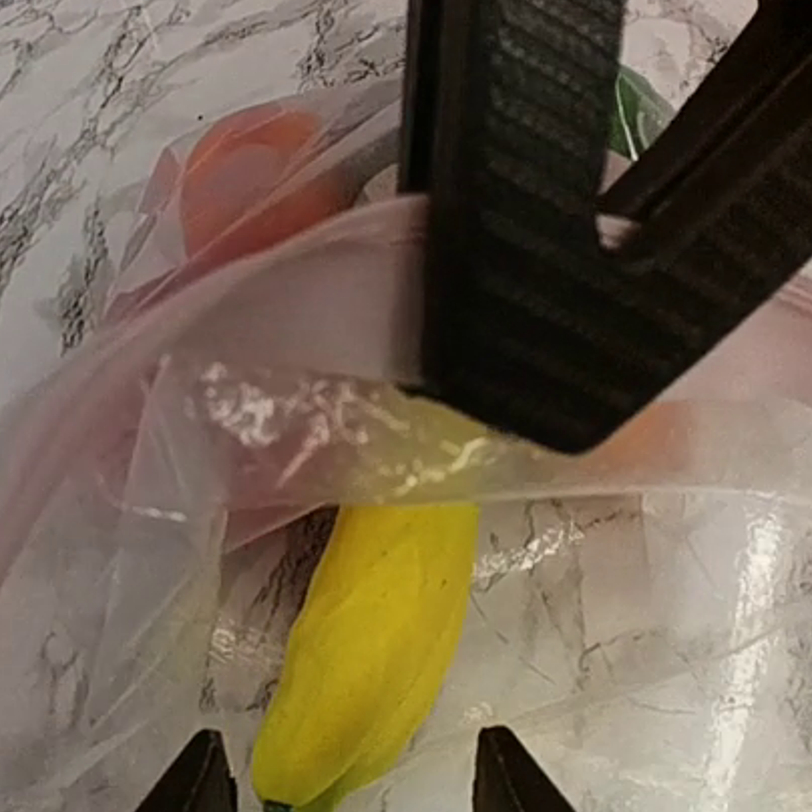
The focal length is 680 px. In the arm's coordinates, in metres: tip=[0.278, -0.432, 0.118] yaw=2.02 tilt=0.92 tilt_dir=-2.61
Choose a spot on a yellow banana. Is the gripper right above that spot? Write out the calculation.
Yellow banana: pixel (380, 620)
Going straight down, the gripper lands at: (378, 753)
Offset right in the image ≈ 0.002 m
Offset up in the image ≈ 0.029 m
Image right, in the arm's axes = (cos(yaw), sin(yaw)) = (cos(2.02), sin(2.02)) = (-0.434, 0.901)
Image up, in the arm's axes = (-sin(yaw), cos(yaw)) = (-0.901, -0.434)
Move = offset right × image right + offset up × image up = 0.002 × (-0.434, 0.901) + 0.029 × (-0.901, -0.434) = (-0.027, -0.011) m
Target = tip + move = (0.278, -0.432) + (-0.027, -0.011) = (0.251, -0.443) m
Length of the move = √((-0.027)² + (-0.011)²) = 0.029 m
Lined up (within 0.02 m)? 0.029 ≥ 0.02, so no
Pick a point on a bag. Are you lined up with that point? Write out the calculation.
Bag: pixel (95, 599)
Going straight down, the gripper lands at: (378, 753)
Offset right in the image ≈ -0.104 m
Offset up in the image ≈ 0.048 m
Image right, in the arm's axes = (cos(yaw), sin(yaw)) = (cos(2.02), sin(2.02)) = (-0.434, 0.901)
Image up, in the arm's axes = (-sin(yaw), cos(yaw)) = (-0.901, -0.434)
Move = offset right × image right + offset up × image up = -0.104 × (-0.434, 0.901) + 0.048 × (-0.901, -0.434) = (0.002, -0.115) m
Target = tip + move = (0.278, -0.432) + (0.002, -0.115) = (0.280, -0.547) m
Length of the move = √(0.002² + (-0.115)²) = 0.115 m
Lined up (within 0.02 m)? 0.115 ≥ 0.02, so no
